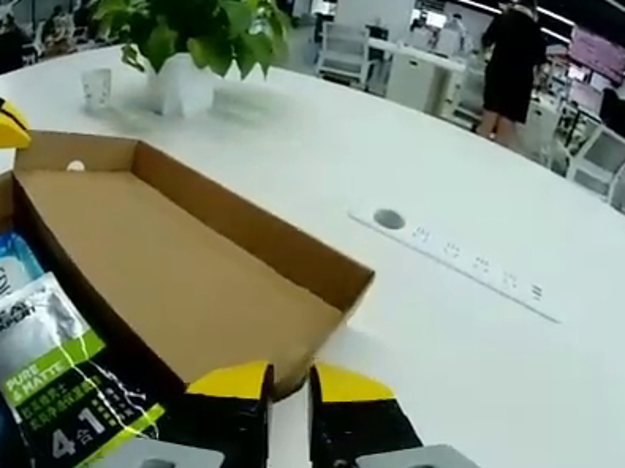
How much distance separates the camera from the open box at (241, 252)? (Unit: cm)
27.8 cm.
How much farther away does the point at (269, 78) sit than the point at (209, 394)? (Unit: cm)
82.6 cm.
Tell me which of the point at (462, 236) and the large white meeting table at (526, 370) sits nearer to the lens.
The large white meeting table at (526, 370).
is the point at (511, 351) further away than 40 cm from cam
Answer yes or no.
No.
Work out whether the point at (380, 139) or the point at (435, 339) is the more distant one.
The point at (380, 139).
